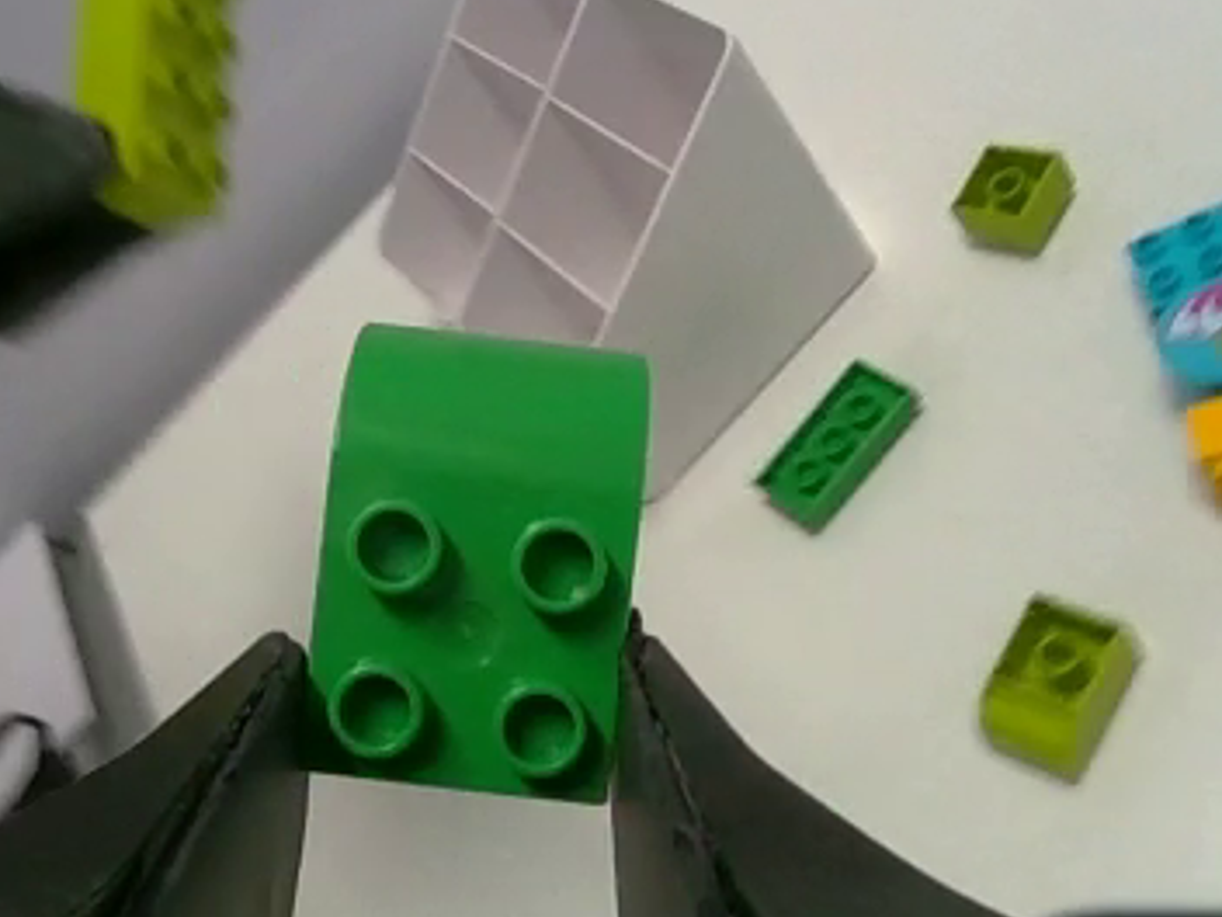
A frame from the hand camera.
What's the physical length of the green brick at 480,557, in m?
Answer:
0.046 m.
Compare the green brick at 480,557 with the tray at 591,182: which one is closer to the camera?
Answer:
The green brick.
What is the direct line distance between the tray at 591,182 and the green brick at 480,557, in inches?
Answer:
18.4 in.
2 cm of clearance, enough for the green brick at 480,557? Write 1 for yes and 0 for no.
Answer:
0
